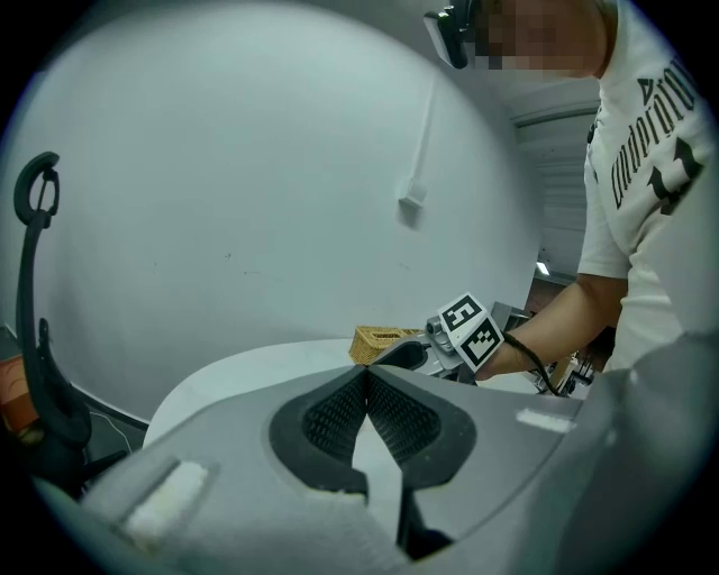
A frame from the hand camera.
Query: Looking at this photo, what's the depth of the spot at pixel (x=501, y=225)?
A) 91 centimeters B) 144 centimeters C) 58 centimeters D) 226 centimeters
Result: A)
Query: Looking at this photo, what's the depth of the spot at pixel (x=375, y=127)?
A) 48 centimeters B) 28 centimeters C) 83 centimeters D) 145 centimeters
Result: A)
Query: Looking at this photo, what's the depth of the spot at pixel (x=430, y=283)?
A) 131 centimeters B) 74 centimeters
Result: B)
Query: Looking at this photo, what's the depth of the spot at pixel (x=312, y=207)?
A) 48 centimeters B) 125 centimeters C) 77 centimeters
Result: A)
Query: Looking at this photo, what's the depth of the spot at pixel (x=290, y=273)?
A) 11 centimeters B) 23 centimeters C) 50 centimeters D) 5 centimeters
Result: C)
